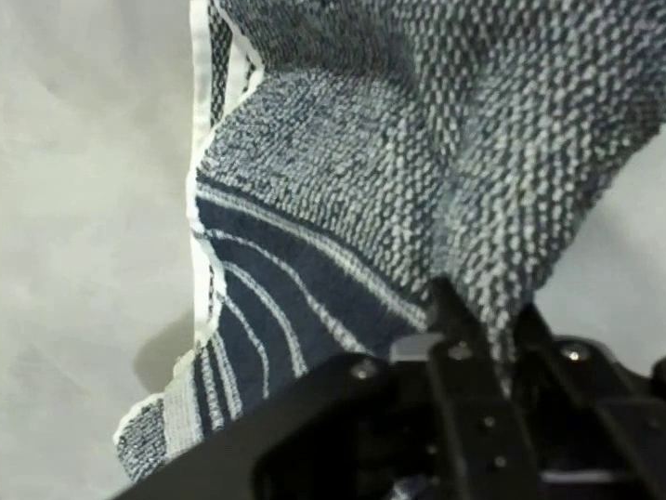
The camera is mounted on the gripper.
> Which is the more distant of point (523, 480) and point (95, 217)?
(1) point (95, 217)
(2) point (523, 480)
(1)
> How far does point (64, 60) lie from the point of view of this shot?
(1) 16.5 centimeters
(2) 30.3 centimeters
(2)
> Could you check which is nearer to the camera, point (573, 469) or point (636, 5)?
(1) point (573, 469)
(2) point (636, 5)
(1)
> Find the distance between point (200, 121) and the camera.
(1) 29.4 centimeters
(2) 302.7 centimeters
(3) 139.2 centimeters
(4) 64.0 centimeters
(1)
